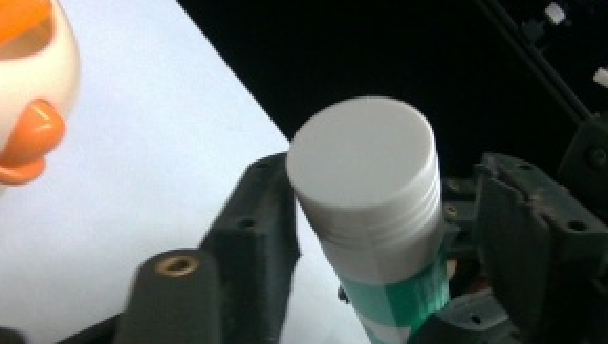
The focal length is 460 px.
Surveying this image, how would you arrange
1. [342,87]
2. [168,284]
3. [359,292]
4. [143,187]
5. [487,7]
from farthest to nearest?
[342,87] > [487,7] > [143,187] > [359,292] > [168,284]

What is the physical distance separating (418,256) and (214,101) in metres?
0.368

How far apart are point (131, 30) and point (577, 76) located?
0.960m

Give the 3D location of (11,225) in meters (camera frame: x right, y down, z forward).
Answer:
(-0.120, 0.022, 0.199)

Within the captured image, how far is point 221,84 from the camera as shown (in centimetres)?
46.8

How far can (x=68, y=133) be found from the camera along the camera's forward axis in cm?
26.0

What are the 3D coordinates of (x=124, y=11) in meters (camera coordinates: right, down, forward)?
(-0.156, -0.141, 0.415)

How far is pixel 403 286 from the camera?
0.090 m

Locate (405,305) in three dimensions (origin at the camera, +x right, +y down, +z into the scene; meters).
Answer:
(0.022, 0.029, 0.096)

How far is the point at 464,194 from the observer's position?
17.3 centimetres

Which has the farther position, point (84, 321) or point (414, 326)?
point (84, 321)

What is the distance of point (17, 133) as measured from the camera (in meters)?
0.108

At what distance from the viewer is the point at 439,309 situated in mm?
106

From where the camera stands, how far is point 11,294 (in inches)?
7.07

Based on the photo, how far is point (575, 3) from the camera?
3.120 ft

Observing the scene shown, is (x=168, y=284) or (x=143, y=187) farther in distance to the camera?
(x=143, y=187)

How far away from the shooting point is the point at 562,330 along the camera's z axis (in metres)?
0.074

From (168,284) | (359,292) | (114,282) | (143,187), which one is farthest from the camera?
(143,187)

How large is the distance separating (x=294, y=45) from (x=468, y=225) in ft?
3.539

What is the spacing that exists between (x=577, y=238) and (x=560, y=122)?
1064 millimetres

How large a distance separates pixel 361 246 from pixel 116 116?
0.263 m

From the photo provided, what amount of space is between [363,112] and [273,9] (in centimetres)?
118.8

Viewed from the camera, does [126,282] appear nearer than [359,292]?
No
